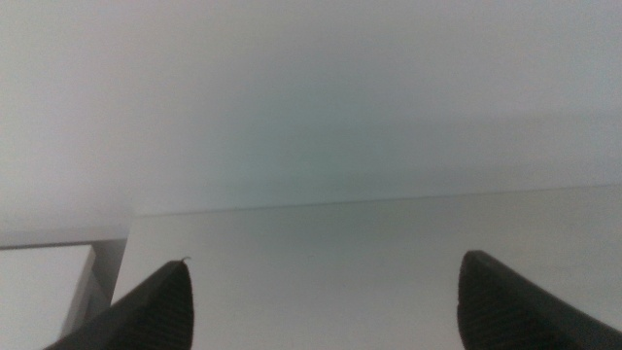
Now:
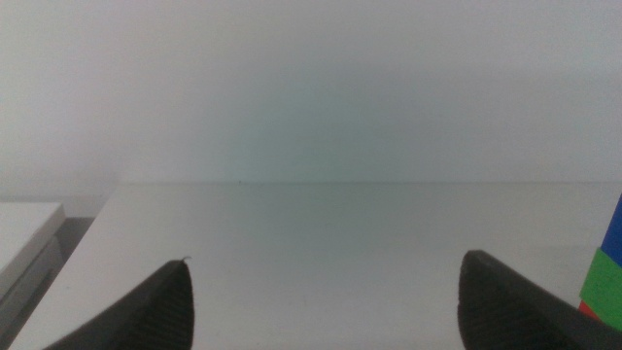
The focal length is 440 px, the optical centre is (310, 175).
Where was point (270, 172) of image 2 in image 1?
[269, 203]
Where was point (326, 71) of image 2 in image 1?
[311, 130]
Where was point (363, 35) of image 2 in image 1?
[343, 101]
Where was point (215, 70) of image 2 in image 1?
[215, 136]
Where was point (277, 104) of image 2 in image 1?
[271, 156]
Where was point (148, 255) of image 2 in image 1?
hidden
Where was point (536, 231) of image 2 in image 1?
hidden
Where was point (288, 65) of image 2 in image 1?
[278, 128]
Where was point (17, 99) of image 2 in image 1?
[48, 170]
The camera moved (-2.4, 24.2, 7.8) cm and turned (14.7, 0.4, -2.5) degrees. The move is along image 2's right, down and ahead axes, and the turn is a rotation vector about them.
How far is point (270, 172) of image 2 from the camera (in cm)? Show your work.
In image 1: (269, 203)
Lens distortion: small
Corrected for the turn = (269, 203) rotated by (-14.7, -0.4, 2.5) degrees = (260, 319)
Parallax in y = 319 - 172 = 147 px
Pixels from centre = 319 - 175 = 144 px
Depth = (focal length * move down - pixels from centre * move ahead) / parallax = (440 * 24.2 - 144 * 7.8) / 147 = (10648 - 1123.2) / 147 = 9524.8 / 147 = 64.8 cm
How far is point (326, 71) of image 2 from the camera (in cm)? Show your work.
In image 1: (311, 130)
Lens distortion: small
Corrected for the turn = (311, 130) rotated by (-14.7, -0.4, 2.5) degrees = (307, 244)
Parallax in y = 244 - 71 = 173 px
Pixels from centre = 244 - 175 = 69 px
Depth = (focal length * move down - pixels from centre * move ahead) / parallax = (440 * 24.2 - 69 * 7.8) / 173 = (10648 - 538.2) / 173 = 10109.8 / 173 = 58.4 cm
